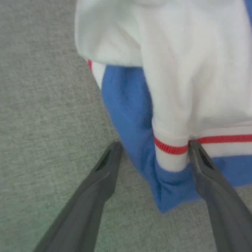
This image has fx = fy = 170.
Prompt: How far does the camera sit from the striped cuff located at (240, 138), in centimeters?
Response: 9 centimeters

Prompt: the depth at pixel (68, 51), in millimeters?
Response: 108 millimeters

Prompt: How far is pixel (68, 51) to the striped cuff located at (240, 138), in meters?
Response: 0.11 meters

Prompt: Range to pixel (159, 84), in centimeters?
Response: 8 centimeters

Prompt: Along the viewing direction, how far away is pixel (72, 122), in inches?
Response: 4 inches

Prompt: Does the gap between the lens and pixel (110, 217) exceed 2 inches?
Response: yes

